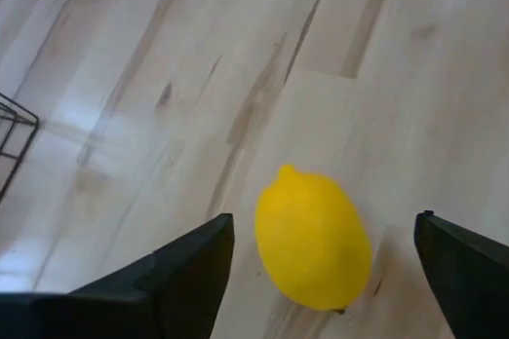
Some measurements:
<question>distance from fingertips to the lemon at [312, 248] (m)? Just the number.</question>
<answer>0.024</answer>
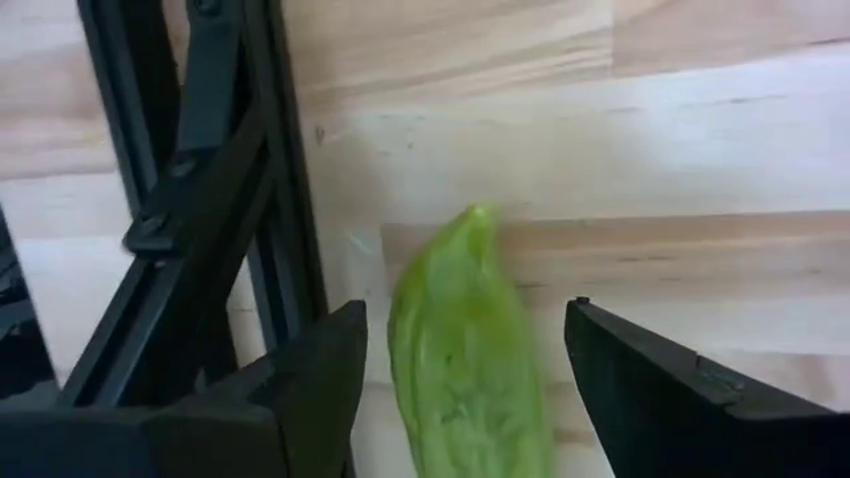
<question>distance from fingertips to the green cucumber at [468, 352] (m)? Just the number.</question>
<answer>0.024</answer>
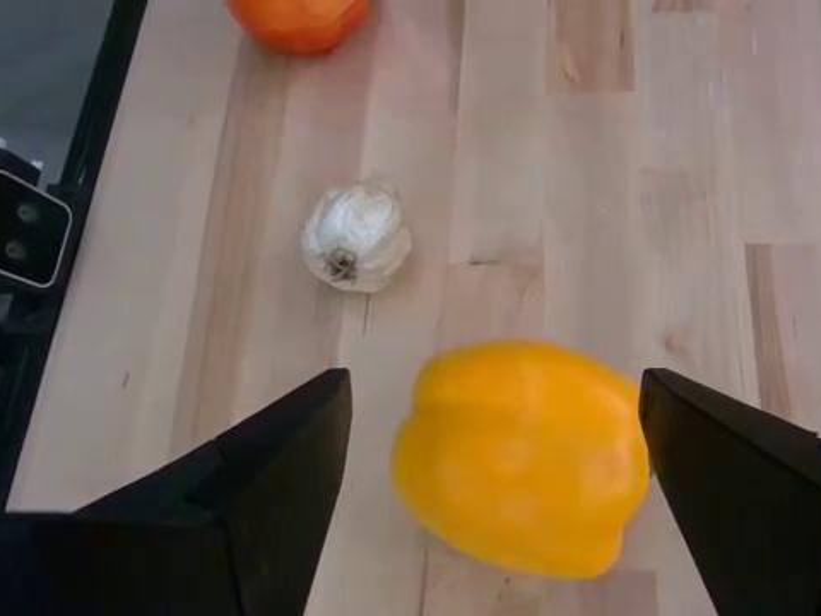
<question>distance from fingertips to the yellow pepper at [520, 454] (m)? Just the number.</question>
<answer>0.058</answer>
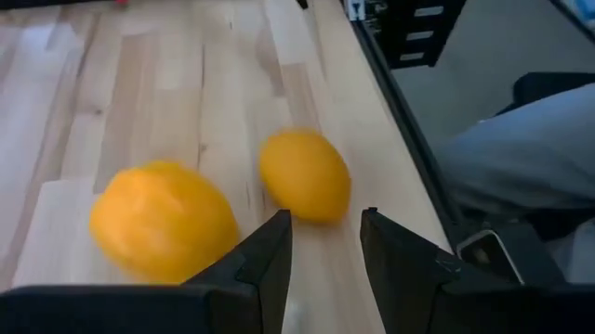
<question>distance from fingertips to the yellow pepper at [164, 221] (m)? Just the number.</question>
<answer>0.099</answer>
